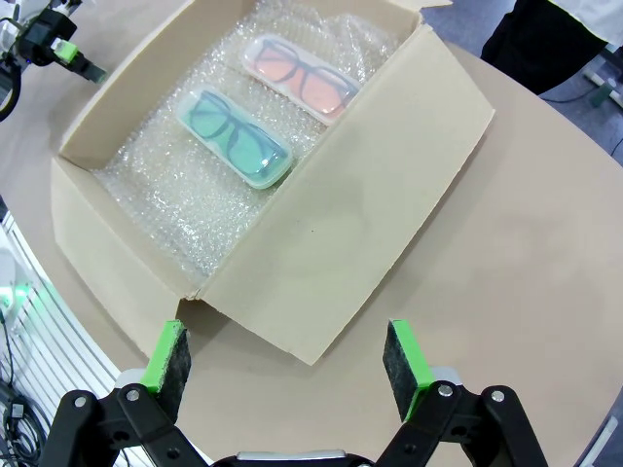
From the viewpoint, the spot at pixel <574, 96> is farther than the spot at pixel <514, 279> by approximately 87.8 cm.
The distance between the camera and the spot at pixel <216, 71> comes out to 42.0 cm.
Measured from the camera, the spot at pixel <278, 92> is 39.4 cm away.
From the viewpoint of this photo, the spot at pixel <116, 119> is 37.0 cm away.
The spot at pixel <79, 312> appears at a camera distance of 39.5 cm.
The spot at pixel <224, 399> lies at roughly 35.1 cm from the camera.
